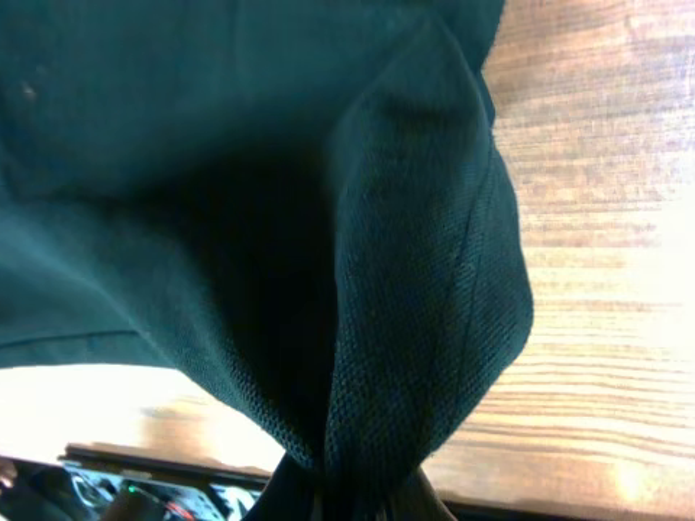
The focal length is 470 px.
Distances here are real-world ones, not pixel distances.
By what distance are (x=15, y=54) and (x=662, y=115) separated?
322 mm

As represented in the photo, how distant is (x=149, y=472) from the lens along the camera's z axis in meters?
0.54

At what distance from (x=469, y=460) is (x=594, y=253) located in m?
0.20

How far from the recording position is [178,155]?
10.21 inches

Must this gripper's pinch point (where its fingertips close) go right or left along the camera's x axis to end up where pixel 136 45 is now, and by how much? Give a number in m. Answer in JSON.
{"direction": "left", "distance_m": 0.106}

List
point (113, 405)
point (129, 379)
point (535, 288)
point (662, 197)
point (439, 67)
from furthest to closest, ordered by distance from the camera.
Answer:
point (113, 405) → point (129, 379) → point (535, 288) → point (662, 197) → point (439, 67)

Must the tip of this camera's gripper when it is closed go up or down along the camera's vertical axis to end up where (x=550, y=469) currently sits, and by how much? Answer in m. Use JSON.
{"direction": "down", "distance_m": 0.119}

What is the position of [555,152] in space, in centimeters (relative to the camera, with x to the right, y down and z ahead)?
(9.3, -4.8, 20.8)

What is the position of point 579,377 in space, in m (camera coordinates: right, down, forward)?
(0.141, 0.070, 0.280)

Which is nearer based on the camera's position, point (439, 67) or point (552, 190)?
point (439, 67)

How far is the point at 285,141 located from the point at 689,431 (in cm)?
29.3

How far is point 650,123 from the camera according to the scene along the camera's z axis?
189 millimetres

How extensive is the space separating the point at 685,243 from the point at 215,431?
16.60 inches

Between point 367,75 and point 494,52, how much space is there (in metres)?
0.05

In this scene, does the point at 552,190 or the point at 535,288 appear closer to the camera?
the point at 552,190

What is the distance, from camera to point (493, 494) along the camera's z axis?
0.06 metres

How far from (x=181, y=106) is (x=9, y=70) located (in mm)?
111

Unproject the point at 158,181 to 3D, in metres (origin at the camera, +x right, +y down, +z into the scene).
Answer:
(-0.109, -0.045, 0.271)

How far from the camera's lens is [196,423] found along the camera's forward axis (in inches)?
18.37

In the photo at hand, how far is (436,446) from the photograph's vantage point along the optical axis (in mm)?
81

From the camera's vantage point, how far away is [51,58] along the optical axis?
0.25m

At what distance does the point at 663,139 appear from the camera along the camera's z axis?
7.52 inches

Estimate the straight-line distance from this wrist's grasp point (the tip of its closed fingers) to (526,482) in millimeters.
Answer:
327

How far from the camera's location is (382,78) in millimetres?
192

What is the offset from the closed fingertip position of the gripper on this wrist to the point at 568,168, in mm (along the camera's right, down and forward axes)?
(99, -76, 115)

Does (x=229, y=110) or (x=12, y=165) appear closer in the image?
(x=229, y=110)

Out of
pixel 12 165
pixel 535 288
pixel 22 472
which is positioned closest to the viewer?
pixel 535 288
